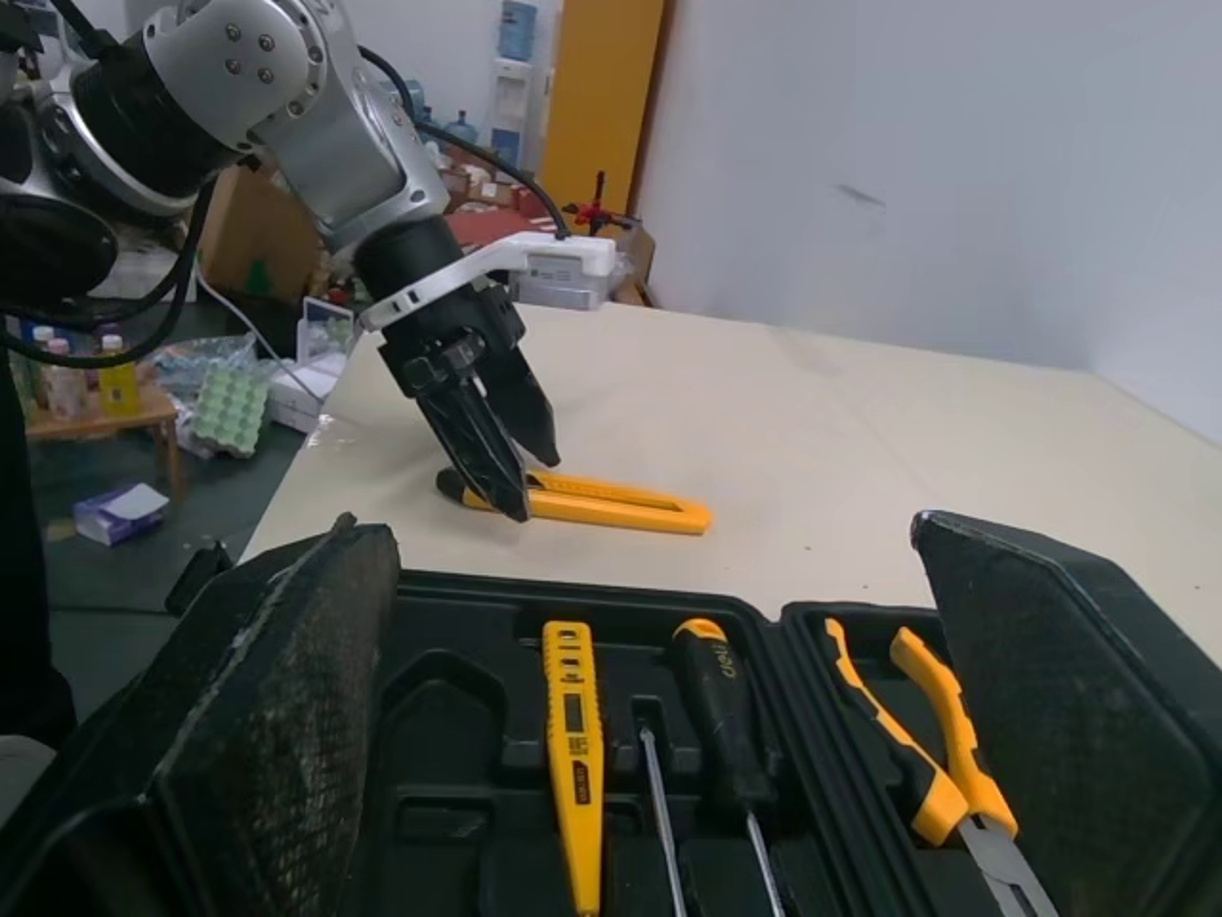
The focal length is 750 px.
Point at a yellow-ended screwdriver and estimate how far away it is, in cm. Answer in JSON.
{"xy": [575, 726], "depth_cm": 23.9}
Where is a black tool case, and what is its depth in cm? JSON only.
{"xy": [329, 749], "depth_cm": 7.0}
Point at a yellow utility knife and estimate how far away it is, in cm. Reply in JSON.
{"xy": [566, 497], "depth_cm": 38.0}
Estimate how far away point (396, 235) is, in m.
0.315
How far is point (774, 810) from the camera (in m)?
0.229
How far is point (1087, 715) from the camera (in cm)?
6.5
